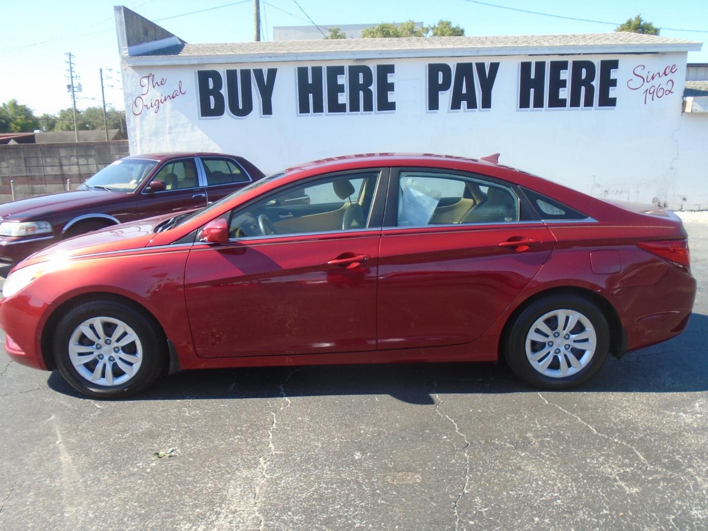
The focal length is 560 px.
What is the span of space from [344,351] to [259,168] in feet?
30.3

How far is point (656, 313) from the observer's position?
12.9 ft

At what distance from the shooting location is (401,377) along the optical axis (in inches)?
166

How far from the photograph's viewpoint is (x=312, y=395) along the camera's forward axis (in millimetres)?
3936

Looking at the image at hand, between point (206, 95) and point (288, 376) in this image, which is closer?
point (288, 376)

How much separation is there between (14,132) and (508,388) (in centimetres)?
6332

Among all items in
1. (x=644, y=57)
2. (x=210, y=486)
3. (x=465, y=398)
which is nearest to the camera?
(x=210, y=486)

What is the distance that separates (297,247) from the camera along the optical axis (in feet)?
12.3

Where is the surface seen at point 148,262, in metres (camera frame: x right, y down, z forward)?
(-1.36, -0.02, 3.72)

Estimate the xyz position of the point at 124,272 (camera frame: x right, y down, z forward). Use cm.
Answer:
(-151, 5, 370)

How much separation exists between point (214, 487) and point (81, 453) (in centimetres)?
91

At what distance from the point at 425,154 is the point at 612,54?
388 inches

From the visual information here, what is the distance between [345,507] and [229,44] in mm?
14271

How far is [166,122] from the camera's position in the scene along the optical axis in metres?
12.3

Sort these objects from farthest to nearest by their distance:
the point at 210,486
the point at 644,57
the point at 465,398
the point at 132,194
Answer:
the point at 644,57 > the point at 132,194 > the point at 465,398 > the point at 210,486

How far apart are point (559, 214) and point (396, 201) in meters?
1.15

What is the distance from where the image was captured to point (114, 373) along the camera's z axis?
3871 millimetres

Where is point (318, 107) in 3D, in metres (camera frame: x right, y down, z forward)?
(-0.76, -3.43, 12.22)

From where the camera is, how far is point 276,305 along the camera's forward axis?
3.74m

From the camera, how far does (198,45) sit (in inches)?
560

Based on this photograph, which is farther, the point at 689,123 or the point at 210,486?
the point at 689,123

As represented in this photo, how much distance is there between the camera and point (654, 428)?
3.43 metres
